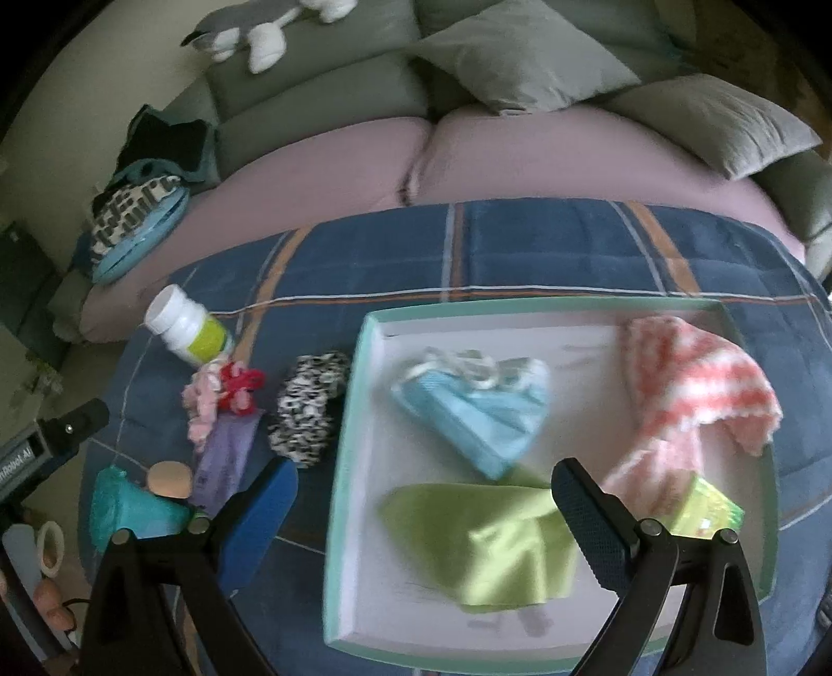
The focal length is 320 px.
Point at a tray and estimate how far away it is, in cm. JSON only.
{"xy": [382, 613], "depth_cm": 15.5}
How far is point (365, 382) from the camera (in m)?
0.220
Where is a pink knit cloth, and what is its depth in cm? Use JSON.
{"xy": [689, 378], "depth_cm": 13.0}
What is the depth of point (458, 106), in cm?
64.5
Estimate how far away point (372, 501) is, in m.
0.194
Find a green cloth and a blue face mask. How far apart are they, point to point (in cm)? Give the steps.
Green cloth: pixel (498, 547), depth ≈ 14.0 cm
Blue face mask: pixel (489, 407), depth ≈ 18.5 cm
Offset in the image plane ≈ 6.7 cm
Depth offset = 18.5 - 14.0 = 4.5 cm
Total distance = sqrt(offset in the image plane^2 + depth offset^2) = sqrt(6.7^2 + 4.5^2) = 8.1 cm
